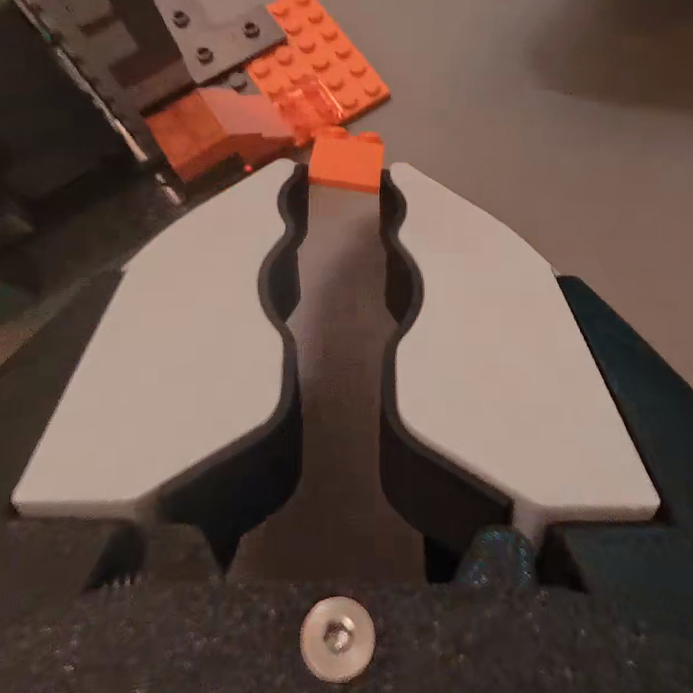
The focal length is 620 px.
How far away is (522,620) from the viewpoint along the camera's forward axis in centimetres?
5.6

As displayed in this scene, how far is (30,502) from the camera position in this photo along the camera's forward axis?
0.220ft

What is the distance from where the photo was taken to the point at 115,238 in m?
0.17

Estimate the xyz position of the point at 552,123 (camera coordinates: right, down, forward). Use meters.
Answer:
(0.060, -0.066, 0.169)

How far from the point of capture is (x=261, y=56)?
0.569 feet

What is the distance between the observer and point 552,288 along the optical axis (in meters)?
0.09

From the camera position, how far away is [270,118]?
6.34 inches

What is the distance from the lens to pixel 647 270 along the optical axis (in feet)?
0.53

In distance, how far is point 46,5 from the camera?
0.339ft

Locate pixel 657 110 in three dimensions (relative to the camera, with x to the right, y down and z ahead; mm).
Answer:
(90, -70, 168)

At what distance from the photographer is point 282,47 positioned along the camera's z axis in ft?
0.56

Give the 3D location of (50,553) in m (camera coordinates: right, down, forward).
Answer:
(-0.028, 0.018, 0.064)
